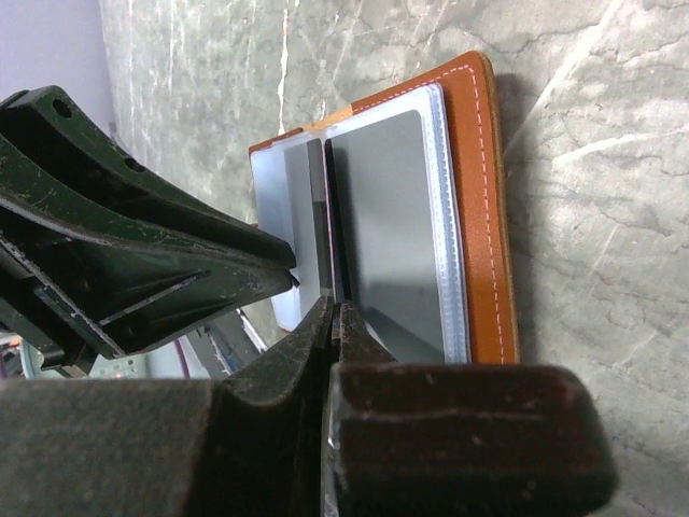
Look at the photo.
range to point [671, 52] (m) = 0.077
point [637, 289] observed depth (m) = 0.089
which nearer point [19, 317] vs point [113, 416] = point [113, 416]
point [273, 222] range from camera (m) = 0.203
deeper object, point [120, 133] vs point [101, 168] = point [120, 133]
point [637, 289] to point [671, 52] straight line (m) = 0.046
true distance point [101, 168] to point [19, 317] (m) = 0.065
